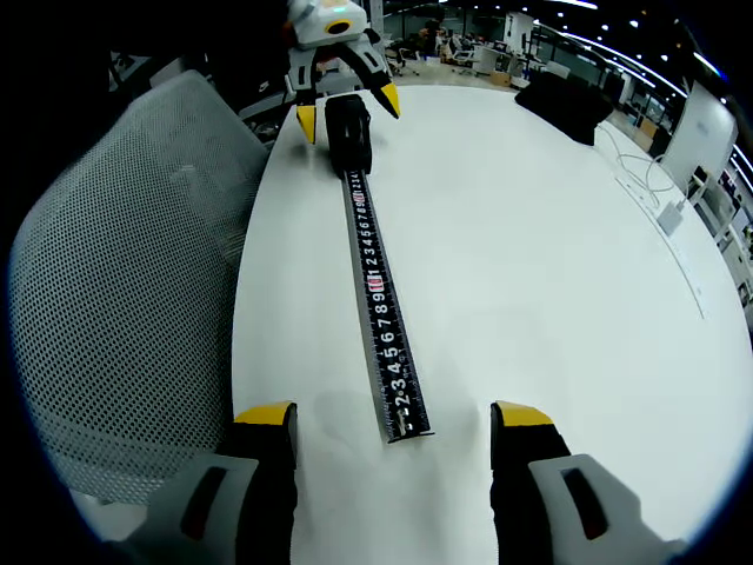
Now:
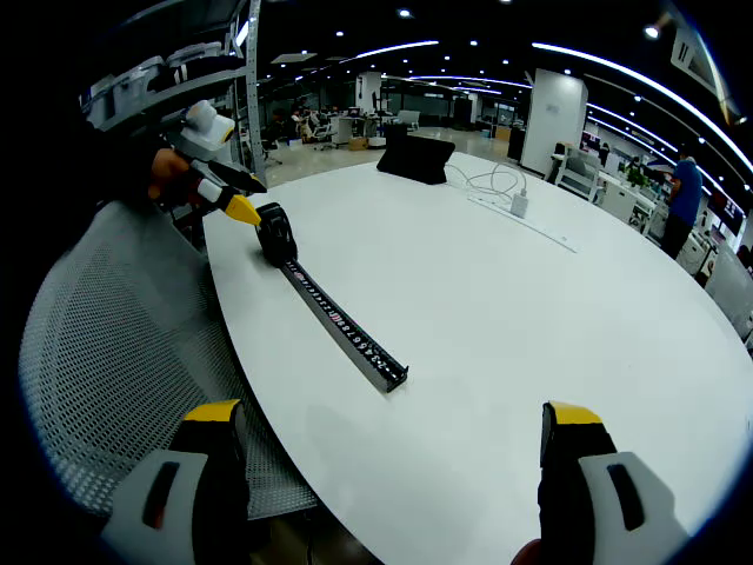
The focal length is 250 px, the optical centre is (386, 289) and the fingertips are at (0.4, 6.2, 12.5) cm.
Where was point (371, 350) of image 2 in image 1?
[399, 365]
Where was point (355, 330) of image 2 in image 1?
[393, 319]
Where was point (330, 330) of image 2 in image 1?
[359, 298]
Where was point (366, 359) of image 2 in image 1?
[383, 378]
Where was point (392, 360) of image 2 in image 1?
[419, 401]
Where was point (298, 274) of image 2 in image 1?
[358, 196]
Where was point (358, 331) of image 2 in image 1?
[396, 323]
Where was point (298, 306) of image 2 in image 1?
[341, 238]
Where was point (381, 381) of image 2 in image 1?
[387, 422]
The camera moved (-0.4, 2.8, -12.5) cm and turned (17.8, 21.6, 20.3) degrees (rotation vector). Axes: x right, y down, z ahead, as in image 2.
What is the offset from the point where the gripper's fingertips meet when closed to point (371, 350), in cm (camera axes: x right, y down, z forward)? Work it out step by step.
Same point in image 1: (399, 365)
Lens distortion: small
With the camera's turn undone = (399, 365) rotated by (-17.8, -21.6, -20.3) degrees = (345, 472)
Shift in y = 472 - 350 = 122 px
Pixels from centre = 472 - 289 = 183 px
Depth = (focal length * move down - pixels from centre * move ahead) / shift = (250 * 2.8 - 183 * (-12.5)) / 122 = (700 - (-2287.5)) / 122 = 2987.5 / 122 = 24.5 cm
Right of the camera = (x - centre x) * depth / focal length = (371 - 386) * 24.5 / 250 = -1.5 cm
Down from the camera = (y - centre y) * depth / focal length = (350 - 289) * 24.5 / 250 = 6.0 cm
From the fingertips = (right, down, depth) - fingertips = (-1.5, 6.0, 24.5) - (0.4, 6.2, 12.5) = (-1.9, -0.2, 12.0) cm
If I closed now, would that point be between the fingertips? no
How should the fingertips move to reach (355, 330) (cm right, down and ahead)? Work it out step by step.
Same point in image 1: (393, 319)
Lens distortion: small
With the camera's turn undone = (393, 319) rotated by (-17.8, -21.6, -20.3) degrees = (320, 420)
Shift in y = 420 - 330 = 90 px
Pixels from centre = 420 - 289 = 131 px
Depth = (focal length * move down - pixels from centre * move ahead) / shift = (250 * 2.8 - 131 * (-12.5)) / 90 = (700 - (-1637.5)) / 90 = 2337.5 / 90 = 26.0 cm
Right of the camera = (x - centre x) * depth / focal length = (355 - 386) * 26.0 / 250 = -3.2 cm
Down from the camera = (y - centre y) * depth / focal length = (330 - 289) * 26.0 / 250 = 4.3 cm
From the fingertips = (right, down, depth) - fingertips = (-3.2, 4.3, 26.0) - (0.4, 6.2, 12.5) = (-3.6, -1.9, 13.5) cm
If I closed now, would that point be between the fingertips? no
